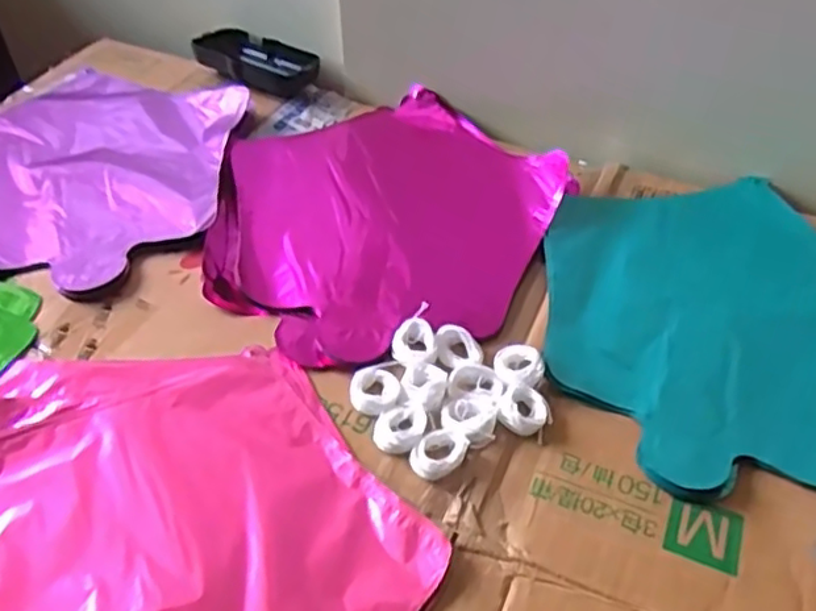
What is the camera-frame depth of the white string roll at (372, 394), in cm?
40.0
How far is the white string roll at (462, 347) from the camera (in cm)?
42.0
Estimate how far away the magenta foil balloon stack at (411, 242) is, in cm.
51.5
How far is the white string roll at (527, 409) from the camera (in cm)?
38.8
